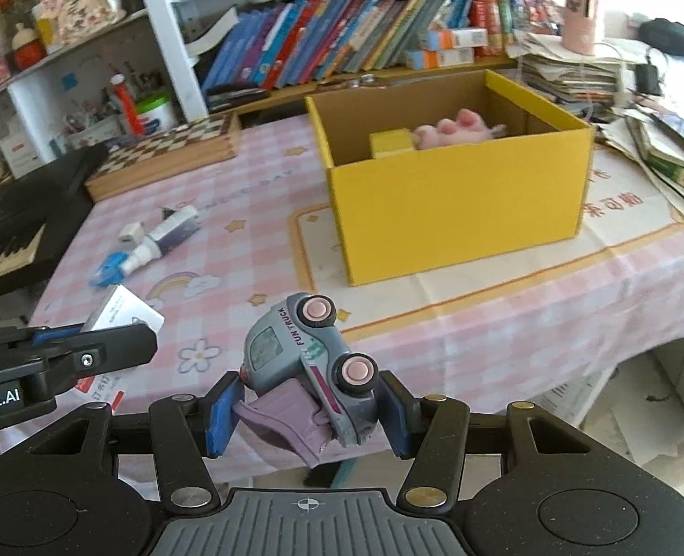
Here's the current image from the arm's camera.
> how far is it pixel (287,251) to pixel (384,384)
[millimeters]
Approximately 309 mm
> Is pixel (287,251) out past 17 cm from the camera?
Yes
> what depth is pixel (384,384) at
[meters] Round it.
Approximately 0.12 m
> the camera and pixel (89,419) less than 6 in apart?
Yes
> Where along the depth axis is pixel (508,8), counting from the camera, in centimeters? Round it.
Approximately 72 cm
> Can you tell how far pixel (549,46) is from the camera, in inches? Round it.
Approximately 25 in
